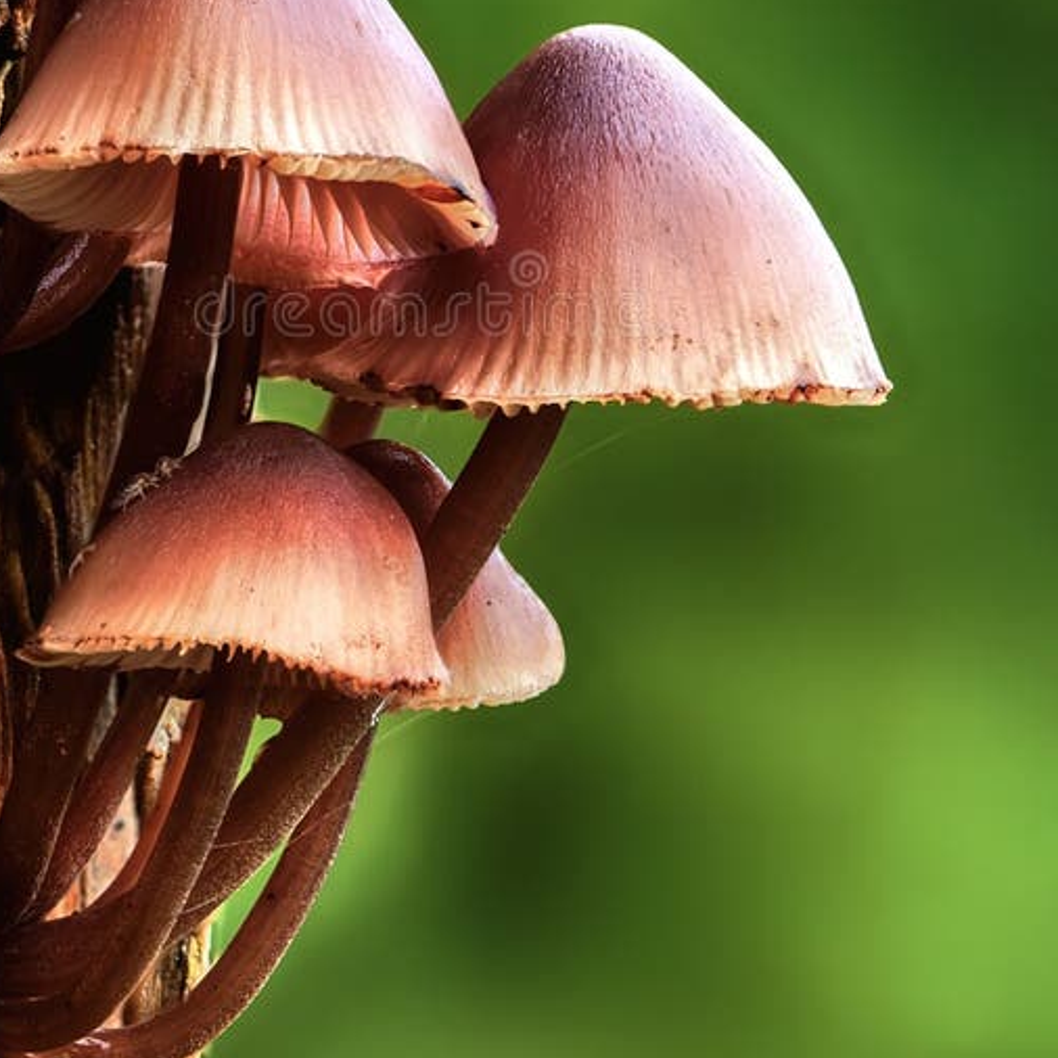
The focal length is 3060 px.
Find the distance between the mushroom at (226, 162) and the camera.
17.1 centimeters
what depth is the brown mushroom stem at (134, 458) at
18.0 centimeters
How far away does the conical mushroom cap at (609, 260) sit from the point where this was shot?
17.0 centimeters
